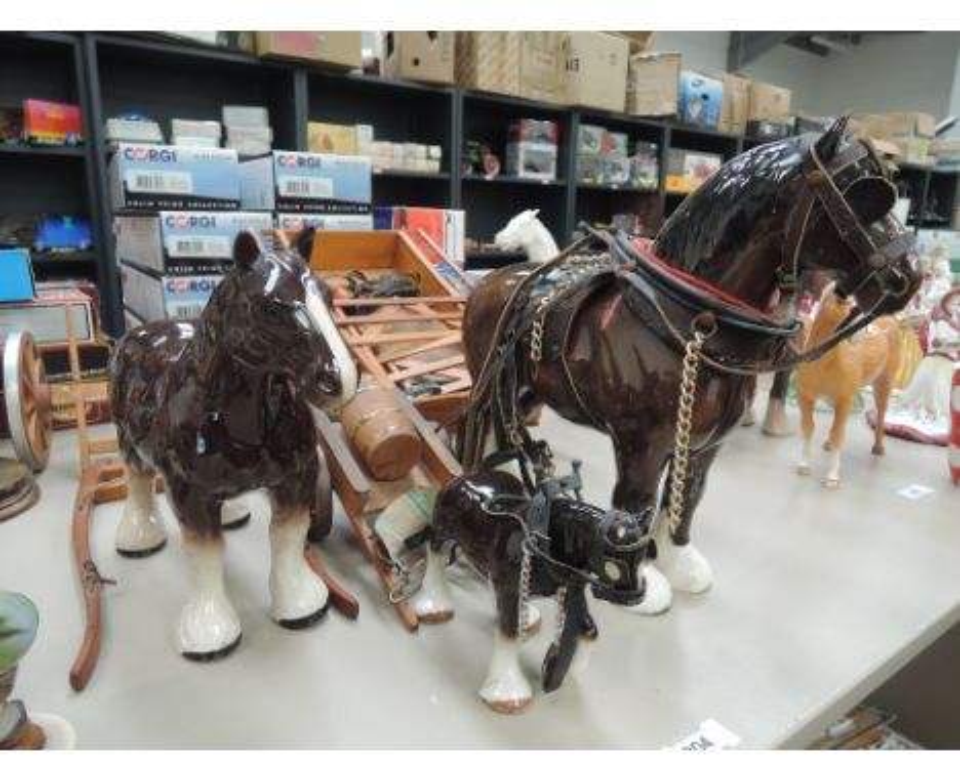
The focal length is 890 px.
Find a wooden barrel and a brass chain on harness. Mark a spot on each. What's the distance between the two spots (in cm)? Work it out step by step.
Wooden barrel: pixel (380, 433), depth ≈ 57.1 cm
Brass chain on harness: pixel (688, 415), depth ≈ 44.8 cm
Gap in the image plane ≈ 17.0 cm
Depth gap = 57.1 - 44.8 = 12.3 cm
Straight-line distance = √(gap in the image plane² + depth gap²) = √(17.0² + 12.3²) = 21.0 cm
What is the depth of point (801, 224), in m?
0.423
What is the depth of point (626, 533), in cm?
38.4
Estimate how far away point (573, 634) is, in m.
0.435
